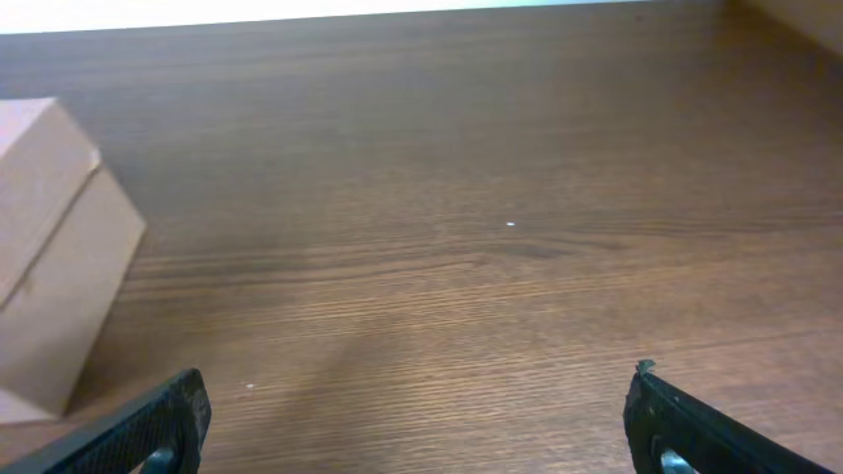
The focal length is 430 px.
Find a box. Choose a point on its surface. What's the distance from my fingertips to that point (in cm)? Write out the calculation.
Where the fingertips would meet: at (416, 392), depth ≈ 9.5 cm
Box: at (71, 223), depth ≈ 22.9 cm
Forward = object depth - fingertip depth = 22.9 - 9.5 = 13.4 cm
Right of the fingertips ≈ -18.7 cm
Down from the fingertips ≈ -4.1 cm
Distance = √(forward² + right² + down²) = √(13.4² + (-18.7)² + (-4.1)²) = 23.4 cm
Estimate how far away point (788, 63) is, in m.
0.471
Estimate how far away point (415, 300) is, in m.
0.261
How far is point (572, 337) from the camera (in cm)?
24.4
